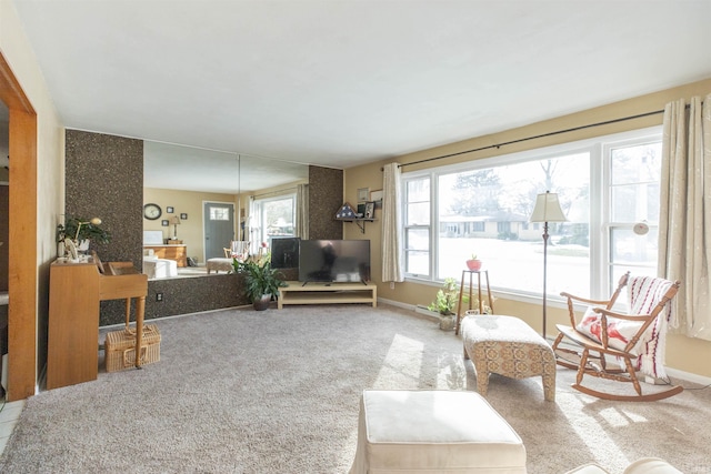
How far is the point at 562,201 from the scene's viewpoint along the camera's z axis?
11.5 feet

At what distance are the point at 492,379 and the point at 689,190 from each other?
80.6 inches

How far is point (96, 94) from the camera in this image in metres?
2.90

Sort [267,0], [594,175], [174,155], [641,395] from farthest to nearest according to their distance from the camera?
[174,155], [594,175], [641,395], [267,0]

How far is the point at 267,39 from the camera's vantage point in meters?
2.07

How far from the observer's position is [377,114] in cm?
340

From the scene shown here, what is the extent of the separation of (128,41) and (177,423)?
233cm

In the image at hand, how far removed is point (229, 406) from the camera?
7.27ft

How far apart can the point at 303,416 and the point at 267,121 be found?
2.83 meters

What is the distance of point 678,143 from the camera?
102 inches

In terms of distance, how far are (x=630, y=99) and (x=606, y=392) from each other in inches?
96.4

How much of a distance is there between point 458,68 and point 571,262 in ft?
7.53

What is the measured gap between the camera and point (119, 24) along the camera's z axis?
6.35 feet

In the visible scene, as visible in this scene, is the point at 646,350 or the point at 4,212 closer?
the point at 646,350

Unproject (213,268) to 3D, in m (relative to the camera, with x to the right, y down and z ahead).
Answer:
(-2.05, 0.45, 4.92)

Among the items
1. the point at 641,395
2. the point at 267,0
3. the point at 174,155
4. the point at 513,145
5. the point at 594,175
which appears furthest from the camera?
the point at 174,155

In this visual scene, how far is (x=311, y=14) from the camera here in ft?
6.03

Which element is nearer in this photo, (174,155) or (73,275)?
(73,275)

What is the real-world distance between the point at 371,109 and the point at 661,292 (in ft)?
8.83

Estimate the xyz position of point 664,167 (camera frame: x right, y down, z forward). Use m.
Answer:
(2.43, -0.55, 2.68)

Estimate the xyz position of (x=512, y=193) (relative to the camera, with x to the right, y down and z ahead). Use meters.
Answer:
(1.81, -0.50, 3.91)

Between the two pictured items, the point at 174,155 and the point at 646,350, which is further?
the point at 174,155

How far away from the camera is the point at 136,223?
4.26 meters
